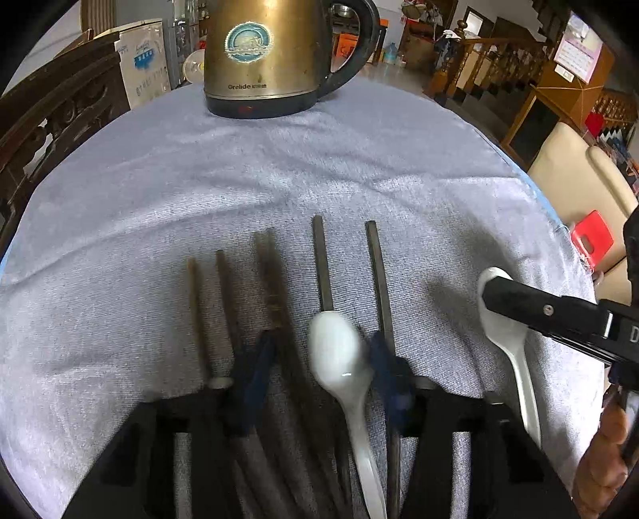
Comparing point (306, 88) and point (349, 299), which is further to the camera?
point (306, 88)

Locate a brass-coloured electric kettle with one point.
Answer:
(271, 56)

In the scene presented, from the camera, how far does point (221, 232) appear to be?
0.157 metres

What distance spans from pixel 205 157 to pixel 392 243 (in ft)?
0.602

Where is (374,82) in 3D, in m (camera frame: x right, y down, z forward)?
(0.111, -0.388, 0.374)

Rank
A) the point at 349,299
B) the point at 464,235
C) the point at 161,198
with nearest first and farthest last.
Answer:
the point at 349,299 < the point at 161,198 < the point at 464,235

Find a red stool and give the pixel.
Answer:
(591,235)

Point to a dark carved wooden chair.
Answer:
(52,111)

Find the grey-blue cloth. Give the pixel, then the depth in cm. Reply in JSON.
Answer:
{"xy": [279, 167], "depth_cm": 19.4}

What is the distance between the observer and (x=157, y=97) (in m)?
0.280

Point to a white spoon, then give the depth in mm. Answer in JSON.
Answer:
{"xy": [335, 351], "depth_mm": 120}

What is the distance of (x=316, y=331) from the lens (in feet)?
0.418

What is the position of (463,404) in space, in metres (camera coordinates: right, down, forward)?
(0.048, 0.043, 0.062)

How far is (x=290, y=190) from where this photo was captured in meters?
0.183

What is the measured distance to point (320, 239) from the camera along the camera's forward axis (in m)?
0.163

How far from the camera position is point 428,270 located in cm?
16.3

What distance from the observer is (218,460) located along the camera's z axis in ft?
0.141

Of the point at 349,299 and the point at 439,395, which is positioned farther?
the point at 349,299

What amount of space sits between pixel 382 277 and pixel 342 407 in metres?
0.084

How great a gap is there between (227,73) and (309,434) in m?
0.327

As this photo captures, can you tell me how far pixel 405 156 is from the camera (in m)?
0.232
